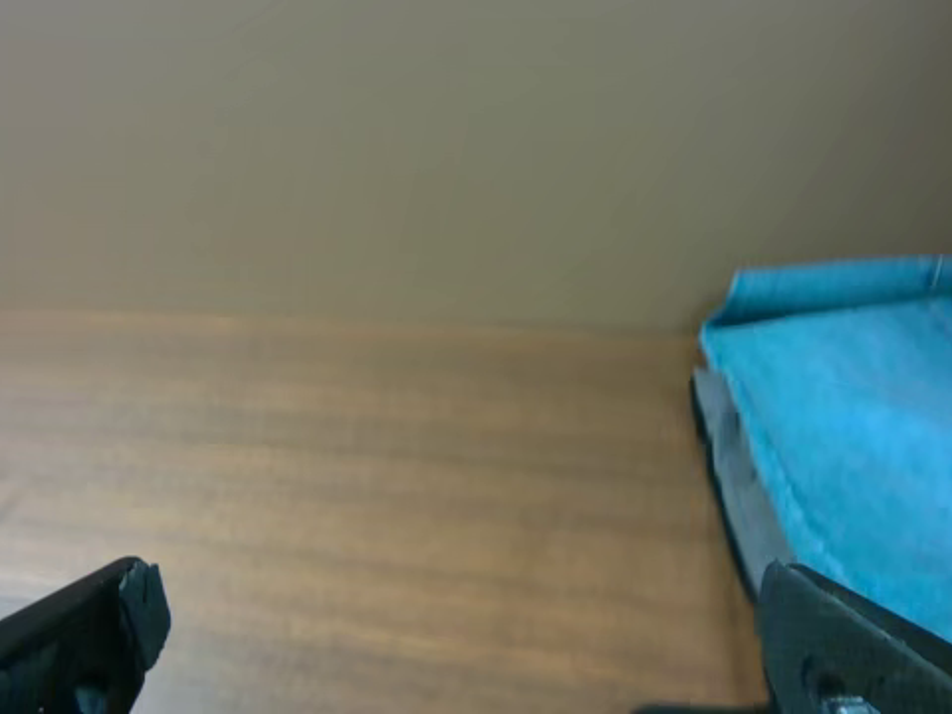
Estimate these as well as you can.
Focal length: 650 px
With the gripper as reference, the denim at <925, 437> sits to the right.
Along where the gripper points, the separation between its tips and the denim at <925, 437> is 25.8 cm.
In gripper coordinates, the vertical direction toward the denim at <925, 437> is down.
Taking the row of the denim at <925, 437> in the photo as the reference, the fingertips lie below it.
